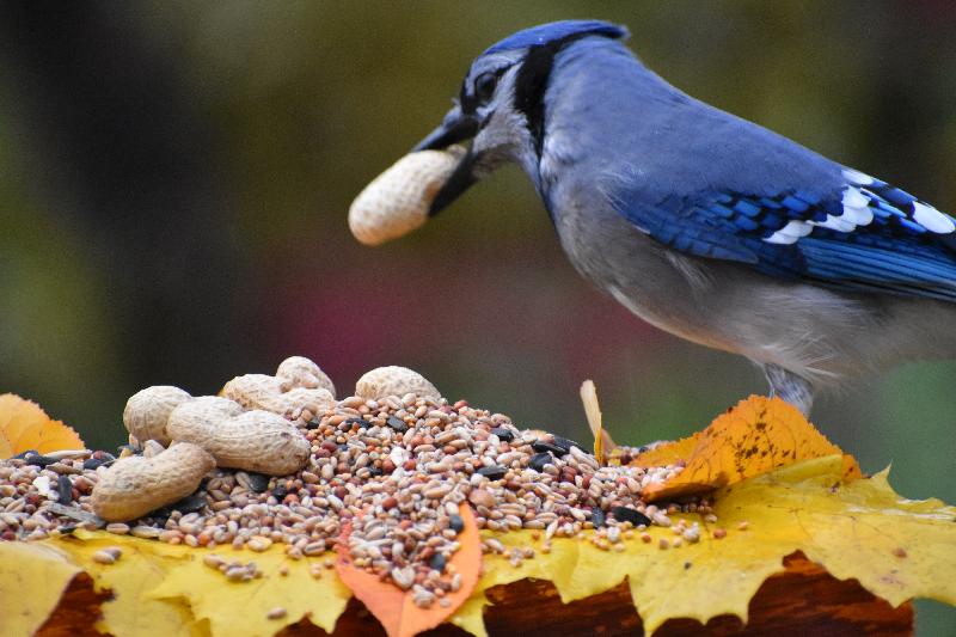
- what is distance of the tan peanut shell at <244, 440> to the camera
A: 2.352 m B: 1.100 m C: 0.514 m D: 0.240 m
- C: 0.514 m
- Teleop here, how wide is the tan peanut shell at <244, 440> so I can set the jaws?
- 0.015 m
- How long is the tan peanut shell at <244, 440> in actual size?
A: 0.008 m B: 0.017 m C: 0.037 m
- C: 0.037 m
